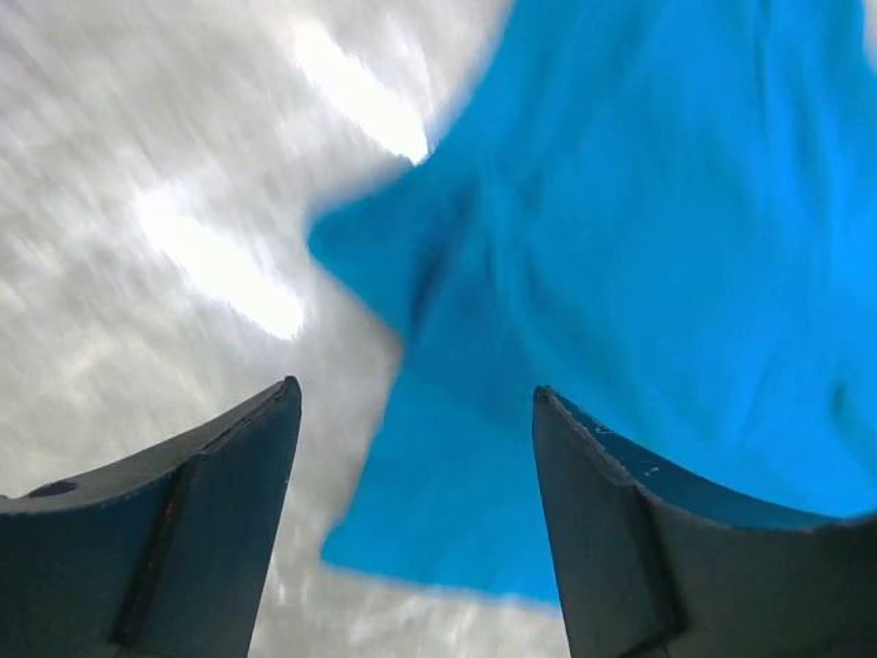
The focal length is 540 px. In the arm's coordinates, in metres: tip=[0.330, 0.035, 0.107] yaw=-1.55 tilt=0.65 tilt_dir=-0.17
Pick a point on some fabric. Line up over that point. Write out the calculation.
Fabric: pixel (637, 229)
Where the gripper would land: (394, 320)
Error right in the image ≈ 0.110 m
Error up in the image ≈ 0.041 m
Image right, in the arm's axes = (cos(yaw), sin(yaw)) = (cos(-1.55), sin(-1.55)) = (0.021, -1.000)
Image up, in the arm's axes = (-sin(yaw), cos(yaw)) = (1.000, 0.021)
Move = error right × image right + error up × image up = 0.110 × (0.021, -1.000) + 0.041 × (1.000, 0.021) = (0.043, -0.109) m
Target = tip + move = (0.330, 0.035) + (0.043, -0.109) = (0.373, -0.074) m
Length of the move = √(0.043² + (-0.109)²) = 0.117 m
Lined up to begin with (within 0.02 m)? 0.117 ≥ 0.02, so no
